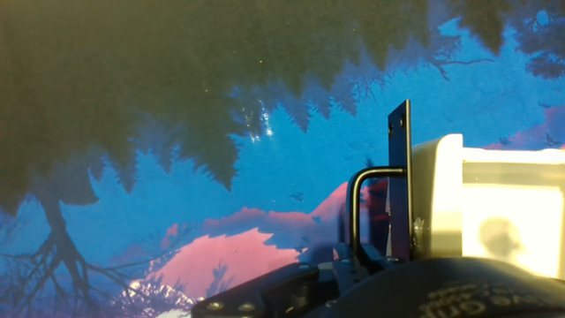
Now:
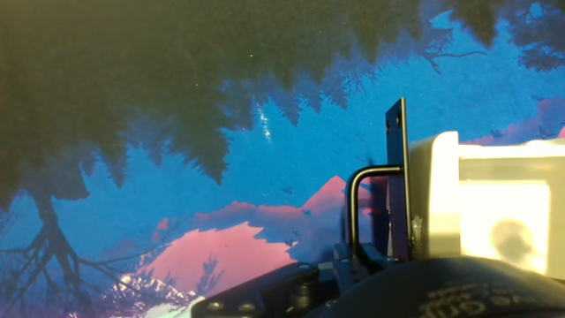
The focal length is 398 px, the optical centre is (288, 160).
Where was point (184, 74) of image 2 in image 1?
[193, 80]
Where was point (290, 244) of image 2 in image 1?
[300, 250]
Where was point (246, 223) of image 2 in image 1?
[256, 229]
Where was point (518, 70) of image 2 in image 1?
[526, 77]
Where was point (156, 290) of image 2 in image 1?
[166, 296]
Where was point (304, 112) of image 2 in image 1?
[313, 118]
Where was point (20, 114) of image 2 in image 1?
[28, 119]
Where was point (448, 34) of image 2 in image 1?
[457, 42]
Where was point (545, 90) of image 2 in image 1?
[551, 98]
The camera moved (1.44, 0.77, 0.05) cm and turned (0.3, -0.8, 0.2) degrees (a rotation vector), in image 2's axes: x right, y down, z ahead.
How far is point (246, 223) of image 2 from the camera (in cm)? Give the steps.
Match in image 1: (256, 229)
Lens distortion: small
Corrected for the turn = (256, 229) rotated by (-0.3, 0.8, -0.2) degrees = (262, 231)
Disparity in x = 262 - 246 = 16 px
Pixels from centre = 262 - 288 = -26 px
Depth = (focal length × move right - pixels from centre × move ahead) / disparity = (398 × 1.44 - (-26) × 0.05) / 16 = (573.12 - (-1.3)) / 16 = 574.42 / 16 = 35.9 cm
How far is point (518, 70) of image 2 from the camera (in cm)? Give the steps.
Match in image 1: (526, 77)
Lens distortion: small
Corrected for the turn = (526, 77) rotated by (-0.3, 0.8, -0.2) degrees = (533, 78)
Disparity in x = 533 - 518 = 15 px
Pixels from centre = 533 - 288 = 245 px
Depth = (focal length × move right - pixels from centre × move ahead) / disparity = (398 × 1.44 - 245 × 0.05) / 15 = (573.12 - 12.25) / 15 = 560.87 / 15 = 37.4 cm
